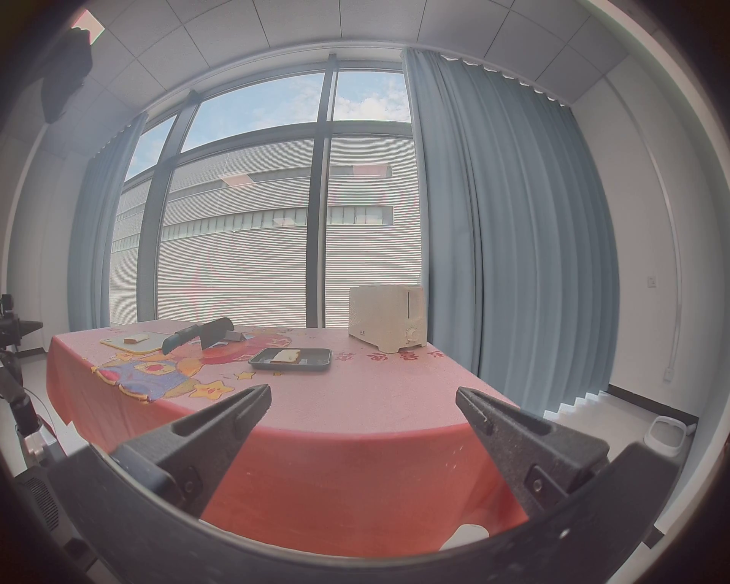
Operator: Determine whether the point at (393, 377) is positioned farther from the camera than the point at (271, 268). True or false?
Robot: false
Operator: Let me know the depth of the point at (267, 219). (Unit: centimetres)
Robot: around 112.0 centimeters
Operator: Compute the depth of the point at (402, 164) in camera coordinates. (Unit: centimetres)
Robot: around 107.3 centimeters
